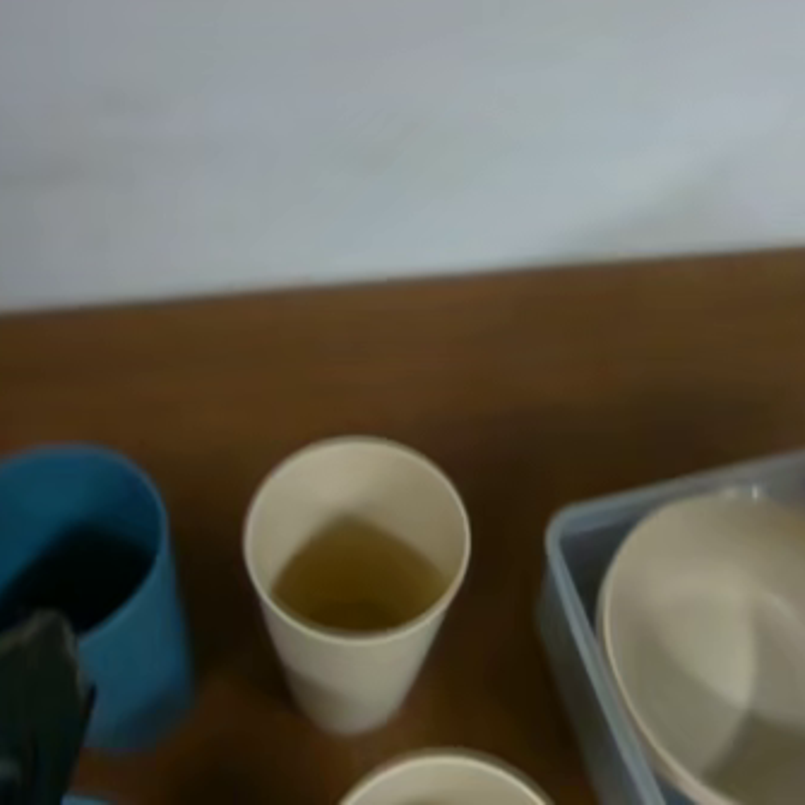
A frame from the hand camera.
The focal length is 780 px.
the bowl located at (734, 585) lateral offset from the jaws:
16.1 centimetres right
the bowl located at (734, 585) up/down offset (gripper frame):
24.7 centimetres down
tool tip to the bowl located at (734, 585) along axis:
29.3 centimetres
